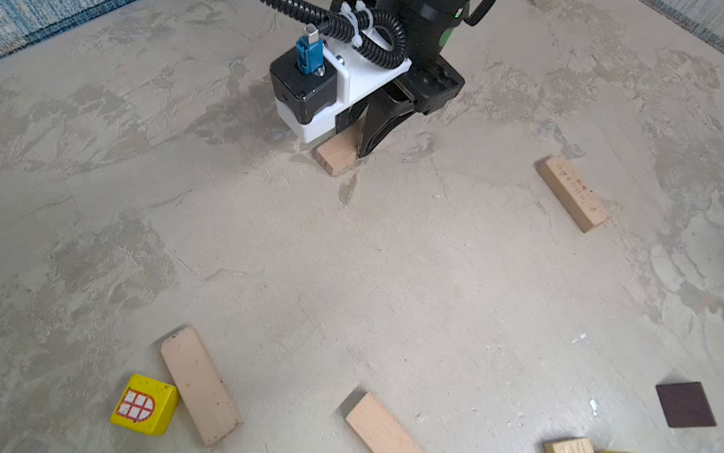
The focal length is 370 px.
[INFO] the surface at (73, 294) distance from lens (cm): 28
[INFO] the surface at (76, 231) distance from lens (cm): 31
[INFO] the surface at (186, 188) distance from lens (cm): 33
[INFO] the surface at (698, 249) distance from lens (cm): 35
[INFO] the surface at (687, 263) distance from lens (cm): 34
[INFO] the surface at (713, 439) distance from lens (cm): 27
